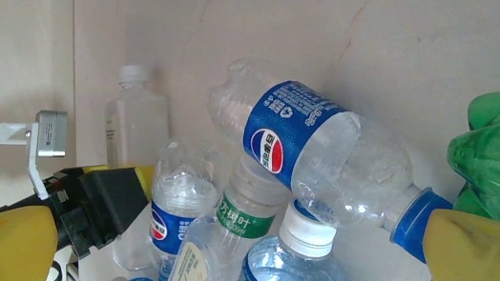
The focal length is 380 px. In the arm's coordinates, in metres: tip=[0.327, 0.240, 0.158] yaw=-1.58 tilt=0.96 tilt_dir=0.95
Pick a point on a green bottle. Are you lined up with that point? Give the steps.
Green bottle: pixel (496, 156)
Spot straight below the gripper: (459, 164)
Offset right in the picture ~ 0.030 m
Offset up in the picture ~ 0.012 m
Picture right, in the arm's axes = (cos(yaw), sin(yaw)) = (cos(-1.58), sin(-1.58)) = (-0.009, -1.000)
Picture up, in the arm's axes = (-sin(yaw), cos(yaw)) = (1.000, -0.009)
Move = offset right * picture right + offset up * picture up = 0.030 * (-0.009, -1.000) + 0.012 * (1.000, -0.009) = (0.012, -0.030) m
Target = tip + move = (0.327, 0.240) + (0.012, -0.030) = (0.339, 0.210) m
Distance to move = sqrt(0.012**2 + (-0.030)**2) = 0.032 m
Lined up (within 0.02 m)? 0.032 >= 0.02, so no
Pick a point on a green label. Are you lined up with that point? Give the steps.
Green label: pixel (246, 226)
Spot straight below the gripper: (459, 164)
Offset right in the picture ~ -0.117 m
Offset up in the picture ~ -0.052 m
Picture right, in the arm's axes = (cos(yaw), sin(yaw)) = (cos(-1.58), sin(-1.58)) = (-0.009, -1.000)
Picture up, in the arm's axes = (-sin(yaw), cos(yaw)) = (1.000, -0.009)
Move = offset right * picture right + offset up * picture up = -0.117 * (-0.009, -1.000) + (-0.052) * (1.000, -0.009) = (-0.051, 0.117) m
Target = tip + move = (0.327, 0.240) + (-0.051, 0.117) = (0.276, 0.357) m
Distance to move = sqrt((-0.051)**2 + 0.117**2) = 0.128 m
Lined up (within 0.02 m)? 0.128 >= 0.02, so no
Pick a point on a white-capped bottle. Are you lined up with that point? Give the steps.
White-capped bottle: pixel (292, 280)
Spot straight below the gripper: (459, 164)
Offset right in the picture ~ -0.069 m
Offset up in the picture ~ -0.069 m
Picture right, in the arm's axes = (cos(yaw), sin(yaw)) = (cos(-1.58), sin(-1.58)) = (-0.009, -1.000)
Picture up, in the arm's axes = (-sin(yaw), cos(yaw)) = (1.000, -0.009)
Move = offset right * picture right + offset up * picture up = -0.069 * (-0.009, -1.000) + (-0.069) * (1.000, -0.009) = (-0.068, 0.070) m
Target = tip + move = (0.327, 0.240) + (-0.068, 0.070) = (0.259, 0.310) m
Distance to move = sqrt((-0.068)**2 + 0.070**2) = 0.098 m
Lined up (within 0.02 m)? 0.098 >= 0.02, so no
